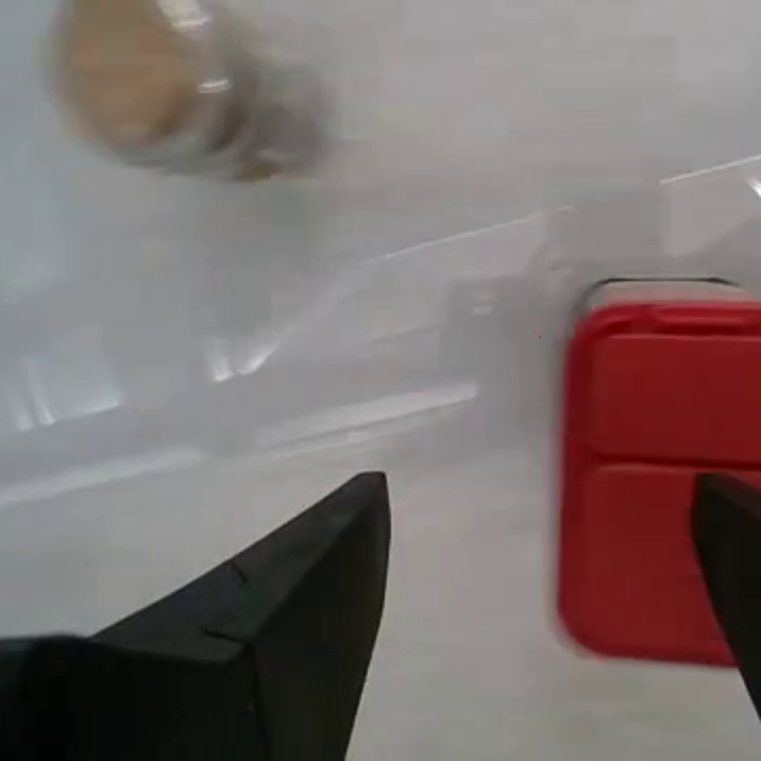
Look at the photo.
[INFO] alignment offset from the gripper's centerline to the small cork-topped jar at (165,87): left 7.8 cm; up 6.3 cm
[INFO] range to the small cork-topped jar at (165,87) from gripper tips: 11.8 cm
